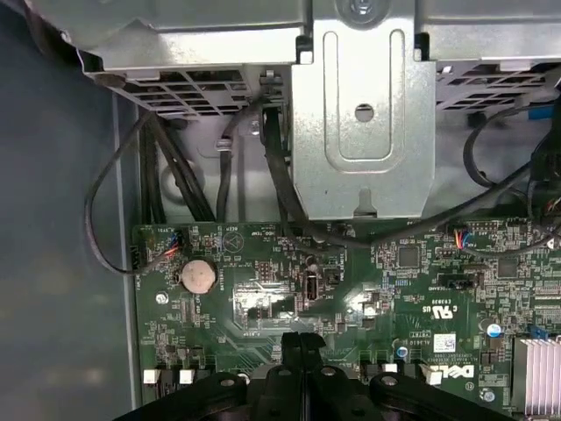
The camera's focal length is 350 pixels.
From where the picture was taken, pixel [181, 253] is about 20.5 cm away.
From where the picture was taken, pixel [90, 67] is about 12.2 cm away.
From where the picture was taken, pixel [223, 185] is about 21.5 cm away.
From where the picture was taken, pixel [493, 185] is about 18.4 cm away.
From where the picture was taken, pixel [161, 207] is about 21.9 cm away.
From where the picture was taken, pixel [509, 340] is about 20.6 cm away.
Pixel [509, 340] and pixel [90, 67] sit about 25.6 cm from each other.
